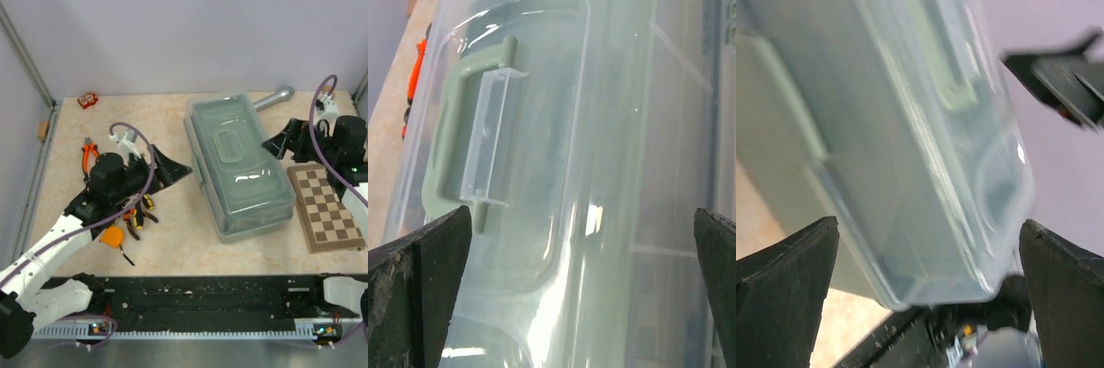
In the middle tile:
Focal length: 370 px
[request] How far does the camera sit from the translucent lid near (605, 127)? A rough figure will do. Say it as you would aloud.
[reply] Eighteen centimetres
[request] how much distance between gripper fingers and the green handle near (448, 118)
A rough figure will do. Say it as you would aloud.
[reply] Twelve centimetres
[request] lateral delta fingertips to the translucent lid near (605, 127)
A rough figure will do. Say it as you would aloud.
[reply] One centimetre to the right
